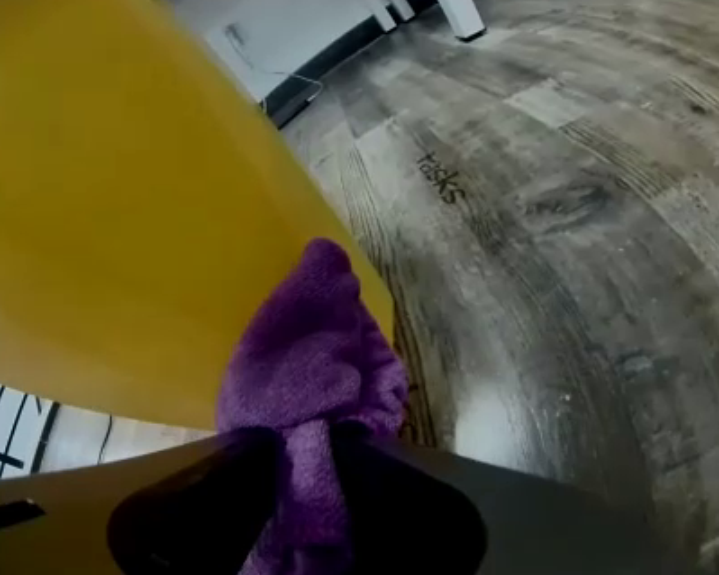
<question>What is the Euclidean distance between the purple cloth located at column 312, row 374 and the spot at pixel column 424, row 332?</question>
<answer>Roughly 0.123 m in a straight line.</answer>
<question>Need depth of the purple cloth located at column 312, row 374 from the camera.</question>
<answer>0.096 m from the camera.</answer>
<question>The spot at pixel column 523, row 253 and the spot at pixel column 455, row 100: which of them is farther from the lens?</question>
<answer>The farther one is the spot at pixel column 455, row 100.</answer>
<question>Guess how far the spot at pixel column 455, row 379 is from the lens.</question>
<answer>About 0.171 m from the camera.</answer>
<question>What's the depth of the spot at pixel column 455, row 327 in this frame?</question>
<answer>0.191 m or so.</answer>
